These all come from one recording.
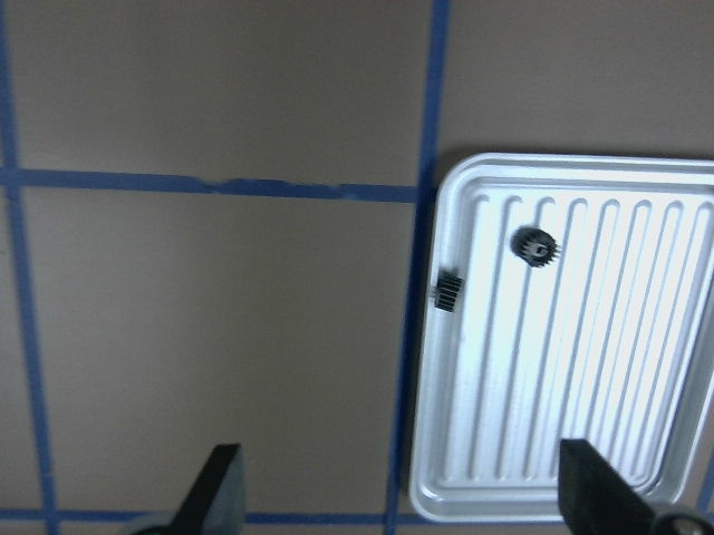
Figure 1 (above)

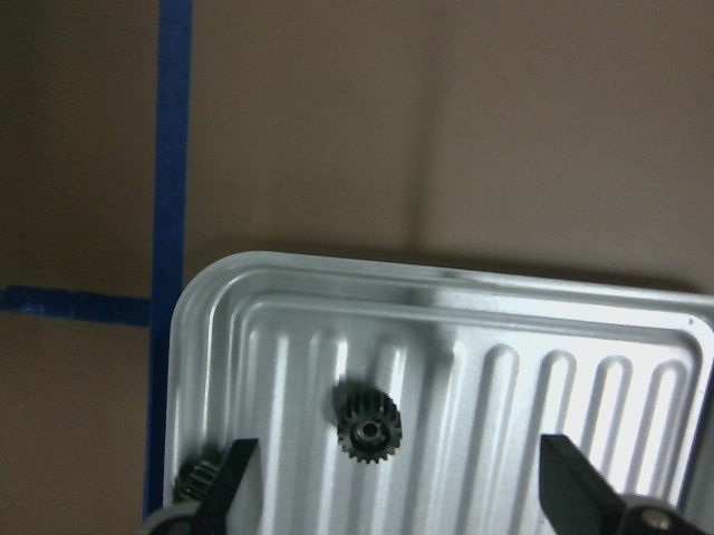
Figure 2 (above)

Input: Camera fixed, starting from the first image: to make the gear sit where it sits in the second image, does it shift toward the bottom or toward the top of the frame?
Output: Toward the bottom
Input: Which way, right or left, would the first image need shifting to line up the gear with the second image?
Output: Left
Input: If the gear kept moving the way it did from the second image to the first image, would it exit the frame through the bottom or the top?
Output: The top
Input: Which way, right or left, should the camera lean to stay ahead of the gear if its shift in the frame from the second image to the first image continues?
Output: Right
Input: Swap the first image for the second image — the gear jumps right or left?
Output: Left
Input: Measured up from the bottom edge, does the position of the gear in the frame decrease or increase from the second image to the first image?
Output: Increase
